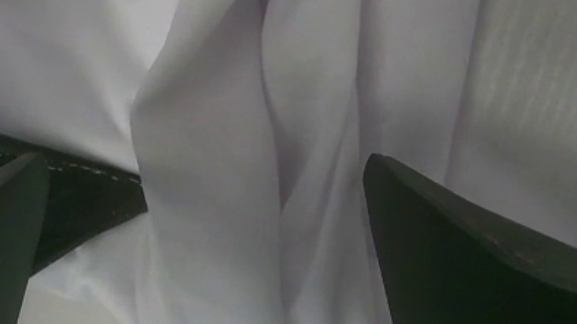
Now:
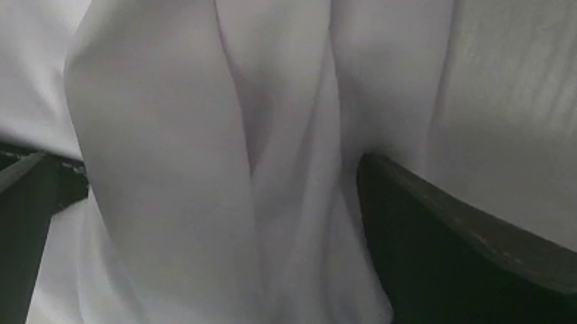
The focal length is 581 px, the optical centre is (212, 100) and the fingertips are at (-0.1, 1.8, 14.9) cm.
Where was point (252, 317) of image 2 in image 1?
out of view
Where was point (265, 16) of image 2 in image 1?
[301, 74]
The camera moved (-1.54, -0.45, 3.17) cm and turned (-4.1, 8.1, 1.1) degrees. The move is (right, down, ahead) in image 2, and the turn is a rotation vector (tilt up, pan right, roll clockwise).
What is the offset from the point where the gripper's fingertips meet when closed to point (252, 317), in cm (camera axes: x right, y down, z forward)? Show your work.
Same point in image 1: out of view, so can't triangulate
Depth: about 13.7 cm
Right of the camera = (x - centre x) * depth / focal length = (252 - 212) * 13.7 / 581 = 0.9 cm
Down from the camera = (y - centre y) * depth / focal length = (317 - 100) * 13.7 / 581 = 5.1 cm
Offset = (right, down, depth) - fingertips = (0.9, 5.1, 13.7) - (-0.1, 1.8, 14.9) = (1.0, 3.3, -1.2) cm
Would closing now pinch that exact spot? maybe
